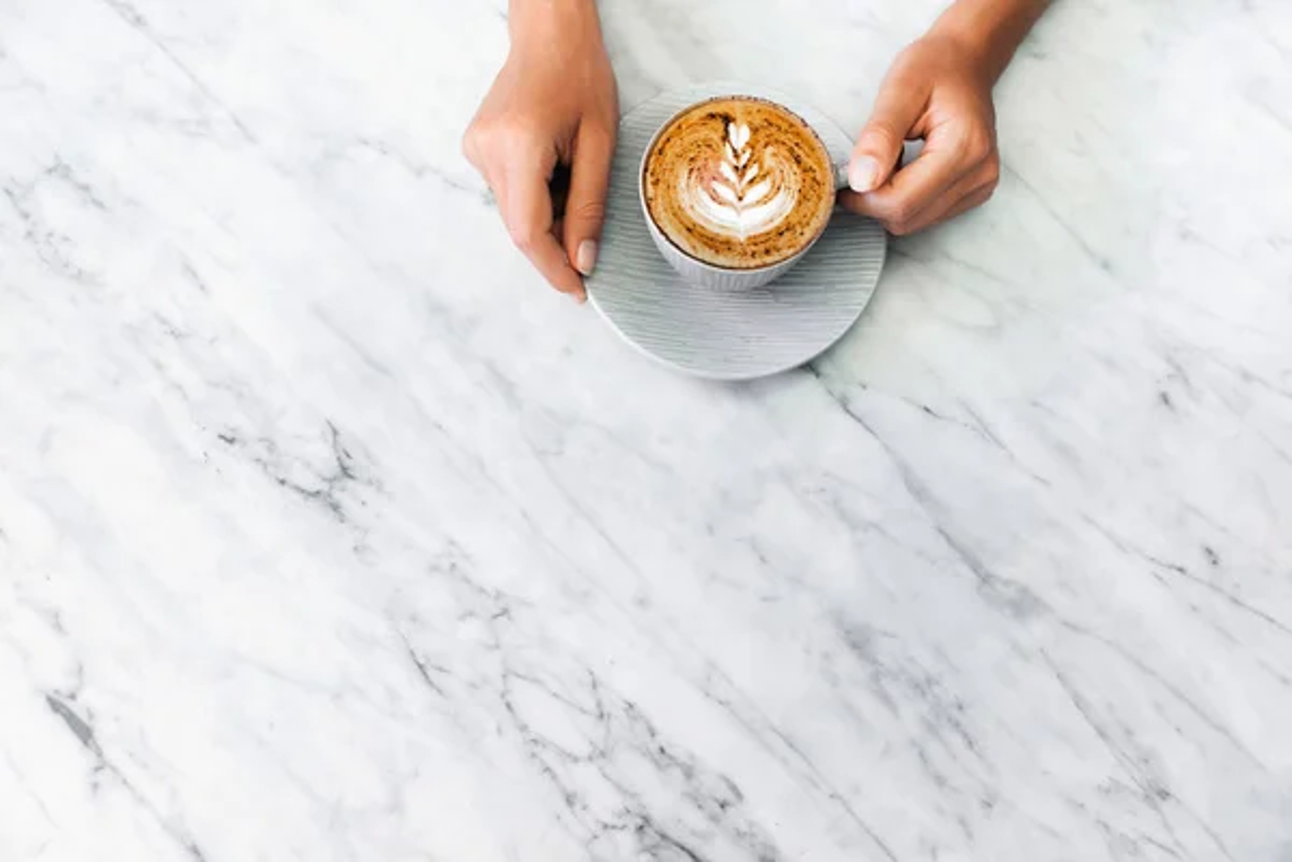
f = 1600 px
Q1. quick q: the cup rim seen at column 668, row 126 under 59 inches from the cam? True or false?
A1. True

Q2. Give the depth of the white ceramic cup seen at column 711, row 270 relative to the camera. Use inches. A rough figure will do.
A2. About 30 inches

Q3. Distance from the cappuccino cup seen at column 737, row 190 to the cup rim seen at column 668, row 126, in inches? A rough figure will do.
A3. About 2 inches

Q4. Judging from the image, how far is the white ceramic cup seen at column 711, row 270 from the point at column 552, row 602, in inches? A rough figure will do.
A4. About 7 inches

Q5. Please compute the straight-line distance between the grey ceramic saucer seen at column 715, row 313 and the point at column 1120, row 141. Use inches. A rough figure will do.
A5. About 9 inches

